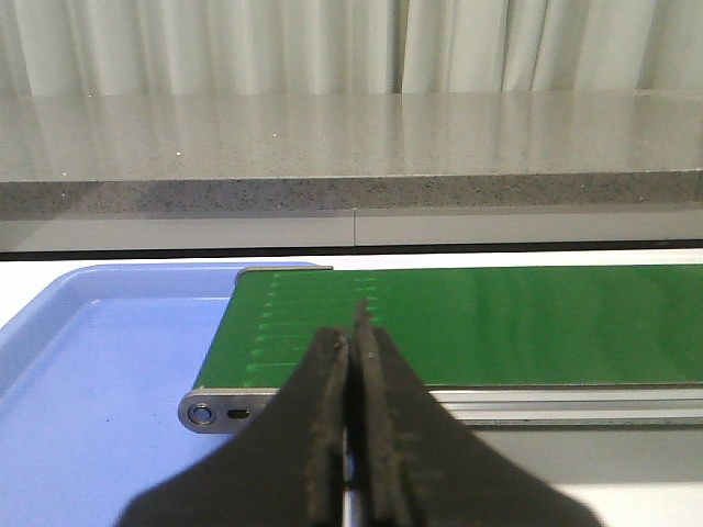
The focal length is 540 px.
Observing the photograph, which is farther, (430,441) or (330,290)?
(330,290)

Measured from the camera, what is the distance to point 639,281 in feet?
1.35

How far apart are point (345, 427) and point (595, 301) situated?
1.112 ft

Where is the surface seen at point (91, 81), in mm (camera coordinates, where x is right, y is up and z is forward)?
(-492, 297, 1024)

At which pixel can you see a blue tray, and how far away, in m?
[99, 373], 0.417 m

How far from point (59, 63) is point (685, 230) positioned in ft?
3.46

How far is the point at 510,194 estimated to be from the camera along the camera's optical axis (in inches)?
23.53

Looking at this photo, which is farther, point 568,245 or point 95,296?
point 568,245

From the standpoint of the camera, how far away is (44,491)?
1.042 feet

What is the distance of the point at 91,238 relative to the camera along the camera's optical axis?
61.1cm

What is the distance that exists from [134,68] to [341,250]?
647 millimetres

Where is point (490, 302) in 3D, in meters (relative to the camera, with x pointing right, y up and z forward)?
(0.099, -0.046, 0.388)

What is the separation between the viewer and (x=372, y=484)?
0.248 feet

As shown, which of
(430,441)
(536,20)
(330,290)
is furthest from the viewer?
(536,20)

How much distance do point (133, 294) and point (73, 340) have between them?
0.08 meters

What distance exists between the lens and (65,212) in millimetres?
591

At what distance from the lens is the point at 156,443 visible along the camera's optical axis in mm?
351

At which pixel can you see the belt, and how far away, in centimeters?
(494, 317), 36.8 centimeters

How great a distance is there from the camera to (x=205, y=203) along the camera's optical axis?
0.59 meters
